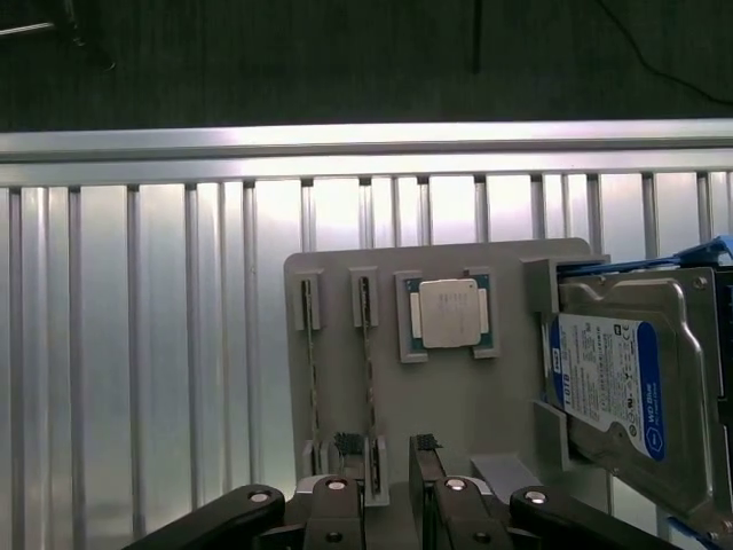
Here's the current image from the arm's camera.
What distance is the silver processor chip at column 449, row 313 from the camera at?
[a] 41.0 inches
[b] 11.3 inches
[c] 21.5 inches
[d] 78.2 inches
b
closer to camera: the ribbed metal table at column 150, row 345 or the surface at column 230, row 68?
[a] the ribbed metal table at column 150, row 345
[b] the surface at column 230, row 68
a
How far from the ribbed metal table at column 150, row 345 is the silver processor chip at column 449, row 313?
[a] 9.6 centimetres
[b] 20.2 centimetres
b
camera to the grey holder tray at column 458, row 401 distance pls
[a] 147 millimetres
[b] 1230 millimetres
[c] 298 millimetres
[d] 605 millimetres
c
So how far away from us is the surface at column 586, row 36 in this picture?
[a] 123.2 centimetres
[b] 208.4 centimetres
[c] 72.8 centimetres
a
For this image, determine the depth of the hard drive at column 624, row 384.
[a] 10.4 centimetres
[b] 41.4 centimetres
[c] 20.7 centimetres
c
